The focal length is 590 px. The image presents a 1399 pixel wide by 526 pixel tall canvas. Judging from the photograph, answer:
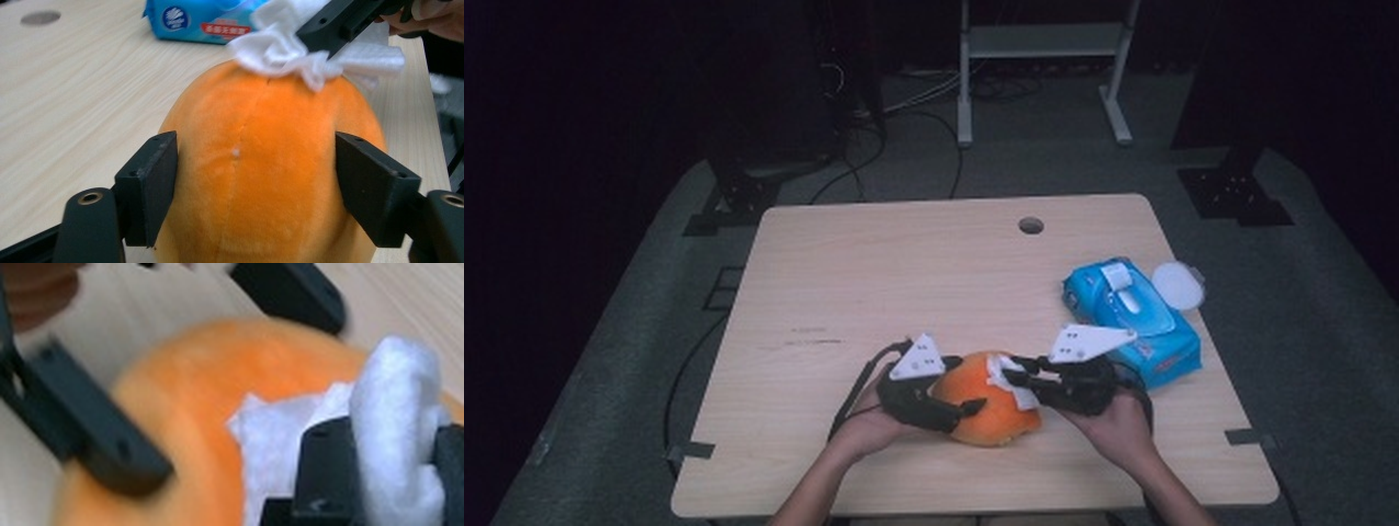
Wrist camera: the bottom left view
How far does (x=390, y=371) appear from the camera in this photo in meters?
0.092

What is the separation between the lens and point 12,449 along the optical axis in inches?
10.15

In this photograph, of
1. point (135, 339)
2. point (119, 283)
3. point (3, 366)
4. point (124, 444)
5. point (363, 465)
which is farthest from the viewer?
point (119, 283)

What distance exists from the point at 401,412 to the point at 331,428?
0.011m

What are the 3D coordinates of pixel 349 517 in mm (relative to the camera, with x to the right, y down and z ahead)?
(14, 14, 67)

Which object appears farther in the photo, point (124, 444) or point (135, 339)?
point (135, 339)

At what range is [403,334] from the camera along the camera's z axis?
0.284 metres

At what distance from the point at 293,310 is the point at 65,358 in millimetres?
69

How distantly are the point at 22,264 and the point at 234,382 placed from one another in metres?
0.097

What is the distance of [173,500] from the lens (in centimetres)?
10.4

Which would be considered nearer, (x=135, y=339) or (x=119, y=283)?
(x=135, y=339)

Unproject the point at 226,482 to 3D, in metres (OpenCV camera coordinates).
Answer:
(-0.001, 0.015, 0.103)

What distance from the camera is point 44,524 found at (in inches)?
9.03

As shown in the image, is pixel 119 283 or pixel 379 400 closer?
pixel 379 400

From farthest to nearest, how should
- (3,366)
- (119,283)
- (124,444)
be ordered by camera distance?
(119,283) → (3,366) → (124,444)

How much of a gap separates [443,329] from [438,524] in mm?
225

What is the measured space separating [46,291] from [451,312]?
0.644 ft

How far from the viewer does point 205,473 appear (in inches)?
4.11

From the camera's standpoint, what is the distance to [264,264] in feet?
0.569

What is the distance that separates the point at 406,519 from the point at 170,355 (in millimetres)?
76

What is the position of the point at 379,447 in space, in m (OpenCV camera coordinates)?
(0.022, 0.008, 0.085)

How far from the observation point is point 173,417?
0.117m

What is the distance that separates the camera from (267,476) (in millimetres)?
98
